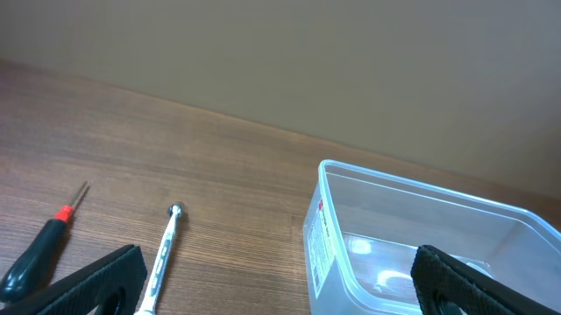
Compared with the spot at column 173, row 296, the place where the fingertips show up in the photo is higher.
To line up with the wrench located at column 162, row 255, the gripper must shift left.
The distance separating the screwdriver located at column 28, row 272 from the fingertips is 9 inches.
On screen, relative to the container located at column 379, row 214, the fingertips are lower.
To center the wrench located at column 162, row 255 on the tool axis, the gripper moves 4 inches left and 5 inches down.
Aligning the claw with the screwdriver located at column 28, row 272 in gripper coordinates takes 8 inches left and 4 inches down.
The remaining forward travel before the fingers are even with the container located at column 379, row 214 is 9 inches.
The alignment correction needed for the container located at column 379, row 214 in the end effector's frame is 5 inches right and 6 inches down.
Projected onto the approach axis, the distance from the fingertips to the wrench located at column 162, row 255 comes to 5 inches.
